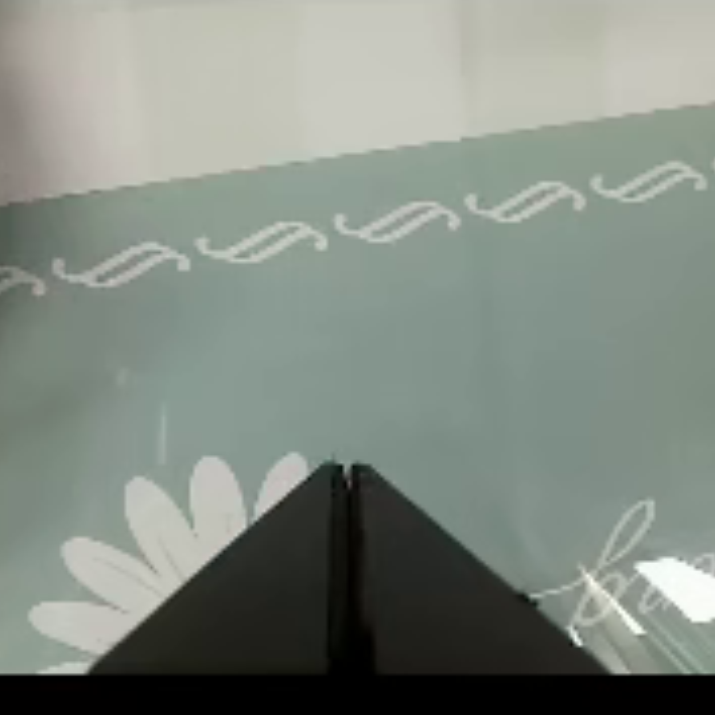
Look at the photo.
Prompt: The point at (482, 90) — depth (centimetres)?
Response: 25 centimetres.

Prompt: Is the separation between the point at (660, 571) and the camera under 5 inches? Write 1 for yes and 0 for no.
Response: 0

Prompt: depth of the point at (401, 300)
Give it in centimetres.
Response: 26 centimetres.

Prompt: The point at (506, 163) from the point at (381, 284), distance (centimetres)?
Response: 5 centimetres.

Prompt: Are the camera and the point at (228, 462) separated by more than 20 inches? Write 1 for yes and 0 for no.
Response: 0

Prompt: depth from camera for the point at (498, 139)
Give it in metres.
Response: 0.25 metres.

